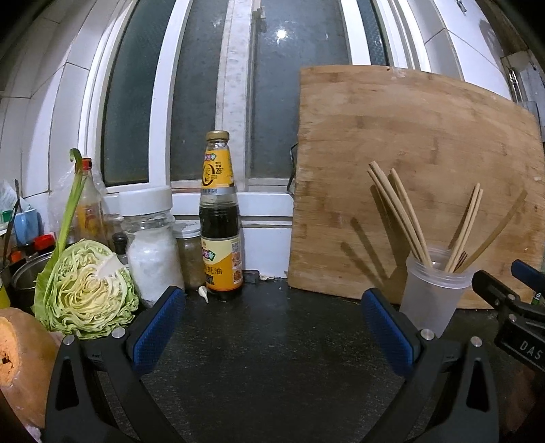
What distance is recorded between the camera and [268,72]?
356 mm

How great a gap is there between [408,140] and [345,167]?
110 millimetres

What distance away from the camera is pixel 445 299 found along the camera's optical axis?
0.509 ft

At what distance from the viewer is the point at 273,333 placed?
234 mm

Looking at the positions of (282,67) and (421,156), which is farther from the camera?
(282,67)

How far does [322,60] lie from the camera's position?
299 millimetres

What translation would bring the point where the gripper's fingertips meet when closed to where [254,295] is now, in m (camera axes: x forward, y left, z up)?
(0.185, 0.026, -0.071)

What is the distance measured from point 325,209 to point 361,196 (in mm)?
57

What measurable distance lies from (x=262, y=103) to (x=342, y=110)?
0.184 m

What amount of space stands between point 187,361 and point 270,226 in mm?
245

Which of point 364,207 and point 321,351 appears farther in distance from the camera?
point 364,207

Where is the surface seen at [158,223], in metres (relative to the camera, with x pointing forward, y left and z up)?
(0.237, 0.142, 0.005)

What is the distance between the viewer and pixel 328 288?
0.309 metres

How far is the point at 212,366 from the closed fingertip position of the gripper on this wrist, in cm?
13.4

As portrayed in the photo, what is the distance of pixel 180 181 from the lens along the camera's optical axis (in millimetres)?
366

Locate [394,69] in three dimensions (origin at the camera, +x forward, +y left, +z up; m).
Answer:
(0.223, -0.201, 0.259)

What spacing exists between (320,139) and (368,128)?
7.7cm

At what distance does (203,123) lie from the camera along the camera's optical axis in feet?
1.090

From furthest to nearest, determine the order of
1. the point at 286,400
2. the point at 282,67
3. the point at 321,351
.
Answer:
the point at 282,67, the point at 321,351, the point at 286,400

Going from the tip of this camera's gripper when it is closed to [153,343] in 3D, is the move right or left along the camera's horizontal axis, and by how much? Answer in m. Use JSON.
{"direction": "left", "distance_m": 0.050}

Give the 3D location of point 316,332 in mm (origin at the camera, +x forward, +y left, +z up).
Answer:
(232, -56, -130)

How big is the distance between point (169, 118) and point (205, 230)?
0.234 metres

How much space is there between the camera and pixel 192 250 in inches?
11.85

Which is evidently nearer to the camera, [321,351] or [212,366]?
[212,366]

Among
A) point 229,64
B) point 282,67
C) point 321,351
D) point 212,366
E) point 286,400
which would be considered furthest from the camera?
point 282,67

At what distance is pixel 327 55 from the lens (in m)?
0.291

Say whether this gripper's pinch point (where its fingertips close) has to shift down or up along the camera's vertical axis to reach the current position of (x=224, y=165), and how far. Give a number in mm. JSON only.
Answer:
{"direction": "up", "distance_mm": 116}
